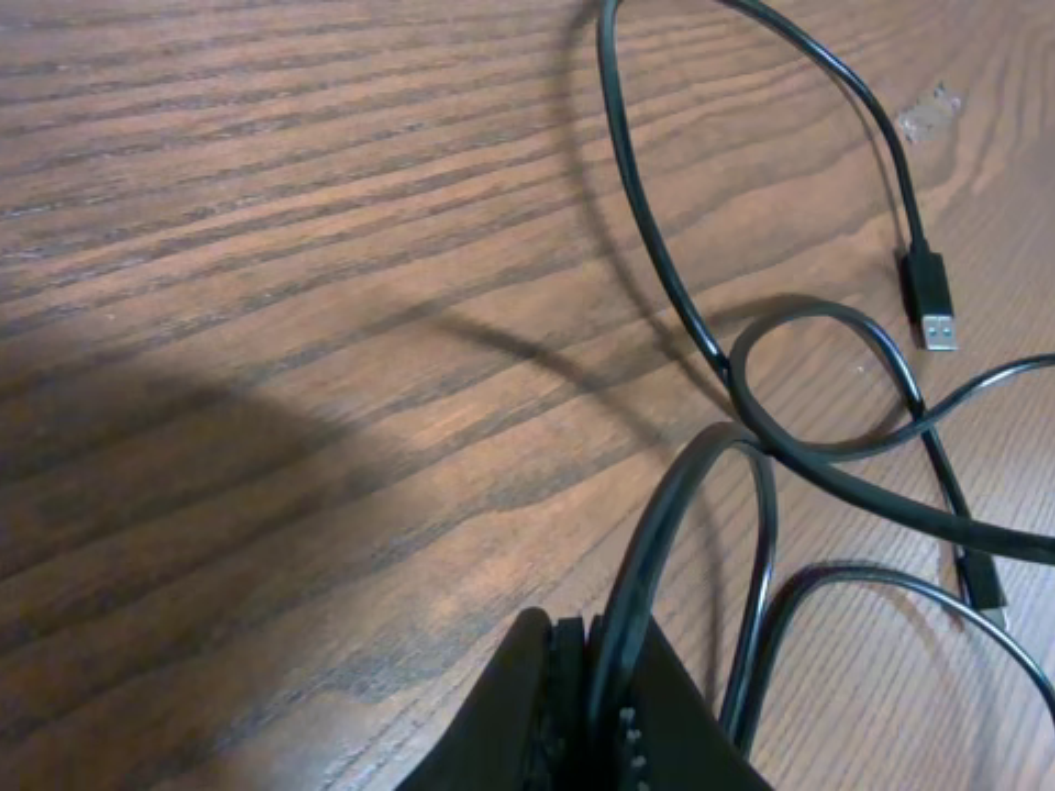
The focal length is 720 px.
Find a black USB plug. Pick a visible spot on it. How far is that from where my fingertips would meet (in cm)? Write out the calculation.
Where the fingertips would meet: pixel (580, 648), depth: about 9.5 cm
Black USB plug: pixel (922, 262), depth: about 27.3 cm
Ahead = object depth - fingertip depth = 27.3 - 9.5 = 17.8 cm
Right of the fingertips: about 12.9 cm
Down from the fingertips: about -8.5 cm
Total distance = sqrt(ahead^2 + right^2 + down^2) = sqrt(17.8^2 + 12.9^2 + (-8.5)^2) = 23.6 cm
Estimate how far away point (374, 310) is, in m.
0.143
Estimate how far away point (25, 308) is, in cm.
10.9
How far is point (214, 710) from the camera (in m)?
0.109
